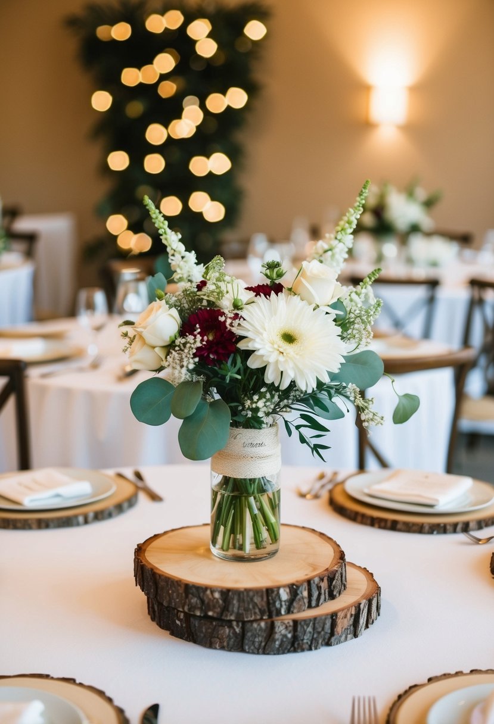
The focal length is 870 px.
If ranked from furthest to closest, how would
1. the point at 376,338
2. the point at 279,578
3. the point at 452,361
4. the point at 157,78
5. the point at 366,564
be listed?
the point at 157,78 > the point at 376,338 > the point at 452,361 > the point at 366,564 > the point at 279,578

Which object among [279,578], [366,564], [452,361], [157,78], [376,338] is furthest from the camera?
[157,78]

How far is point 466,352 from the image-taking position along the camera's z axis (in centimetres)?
253

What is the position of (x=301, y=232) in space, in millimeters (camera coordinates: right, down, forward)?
(390, -923, 6211)

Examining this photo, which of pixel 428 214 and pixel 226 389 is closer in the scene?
pixel 226 389

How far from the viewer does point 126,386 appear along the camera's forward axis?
2.56 m

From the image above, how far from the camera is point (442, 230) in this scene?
7918 millimetres

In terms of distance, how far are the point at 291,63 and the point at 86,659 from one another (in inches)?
304

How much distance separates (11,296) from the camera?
529 cm

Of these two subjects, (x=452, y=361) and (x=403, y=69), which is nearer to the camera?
(x=452, y=361)

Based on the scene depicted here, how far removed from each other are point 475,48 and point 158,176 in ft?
9.87

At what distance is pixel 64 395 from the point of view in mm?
2594

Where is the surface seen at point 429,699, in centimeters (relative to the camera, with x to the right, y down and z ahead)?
(20, 37, 96)

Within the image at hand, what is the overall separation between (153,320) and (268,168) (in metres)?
7.50

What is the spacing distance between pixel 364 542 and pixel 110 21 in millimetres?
7267

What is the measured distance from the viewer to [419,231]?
5371mm

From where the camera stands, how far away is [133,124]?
7.86 m

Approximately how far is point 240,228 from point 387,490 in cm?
713

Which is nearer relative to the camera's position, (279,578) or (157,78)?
(279,578)

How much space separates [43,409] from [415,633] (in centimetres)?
172

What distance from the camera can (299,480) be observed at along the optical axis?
1.82 m

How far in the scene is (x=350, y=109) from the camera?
319 inches

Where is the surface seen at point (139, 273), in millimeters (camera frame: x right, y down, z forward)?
(-325, -266, 2625)
